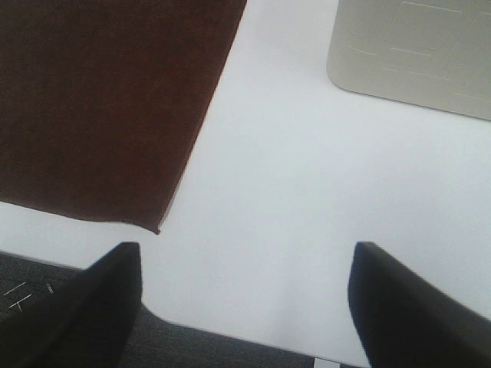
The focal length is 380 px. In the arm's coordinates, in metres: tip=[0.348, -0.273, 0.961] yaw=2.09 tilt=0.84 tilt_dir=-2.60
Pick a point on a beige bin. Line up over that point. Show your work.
Beige bin: at (414, 54)
Where the gripper would land: (246, 331)
Gap right in the image ≈ 0.151 m
Gap up in the image ≈ 0.219 m
Image right, in the arm's axes = (cos(yaw), sin(yaw)) = (cos(2.09), sin(2.09)) = (-0.496, 0.868)
Image up, in the arm's axes = (-sin(yaw), cos(yaw)) = (-0.868, -0.496)
Move = gap right · image right + gap up · image up = 0.151 · (-0.496, 0.868) + 0.219 · (-0.868, -0.496) = (-0.265, 0.022) m
Goal = tip + move = (0.348, -0.273) + (-0.265, 0.022) = (0.083, -0.251) m
Length of the move = √((-0.265)² + 0.022²) = 0.266 m
Lined up before moving (within 0.02 m)? 0.266 ≥ 0.02, so no
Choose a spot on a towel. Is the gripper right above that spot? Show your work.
Towel: at (100, 108)
Where the gripper would land: (246, 331)
Gap right in the image ≈ -0.154 m
Gap up in the image ≈ 0.219 m
Image right, in the arm's axes = (cos(yaw), sin(yaw)) = (cos(2.09), sin(2.09)) = (-0.496, 0.868)
Image up, in the arm's axes = (-sin(yaw), cos(yaw)) = (-0.868, -0.496)
Move = gap right · image right + gap up · image up = -0.154 · (-0.496, 0.868) + 0.219 · (-0.868, -0.496) = (-0.114, -0.242) m
Goal = tip + move = (0.348, -0.273) + (-0.114, -0.242) = (0.234, -0.515) m
Length of the move = √((-0.114)² + (-0.242)²) = 0.268 m
Lined up (within 0.02 m)? 0.268 ≥ 0.02, so no
